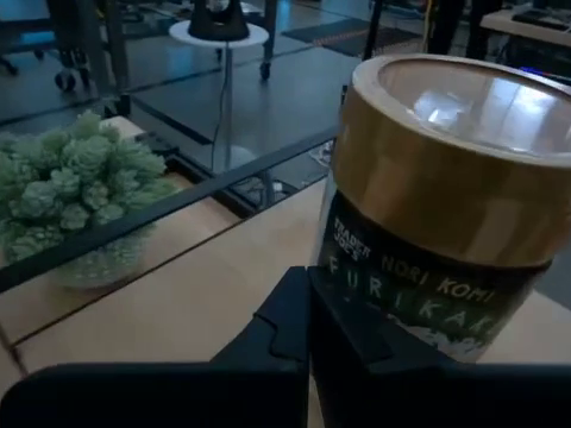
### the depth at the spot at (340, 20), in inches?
156.3 inches.

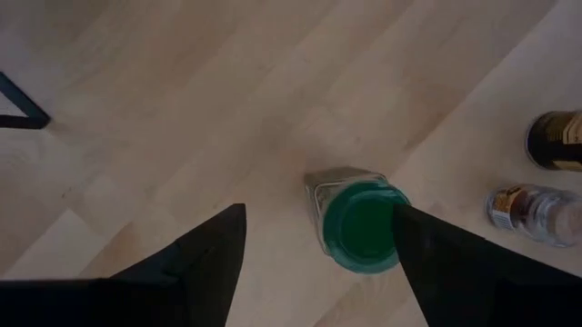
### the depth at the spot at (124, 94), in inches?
8.9 inches.

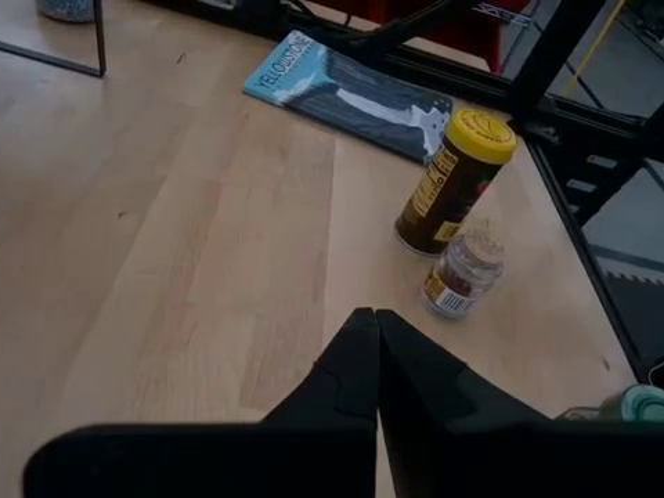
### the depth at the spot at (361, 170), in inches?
16.2 inches.

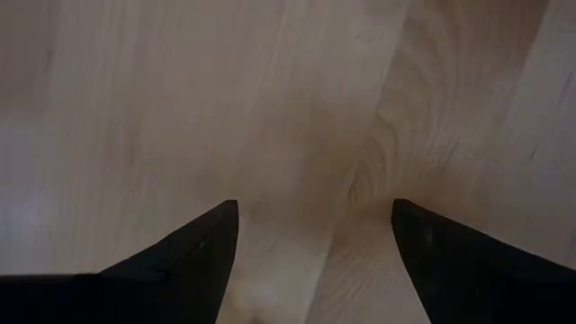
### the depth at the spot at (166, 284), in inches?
2.3 inches.

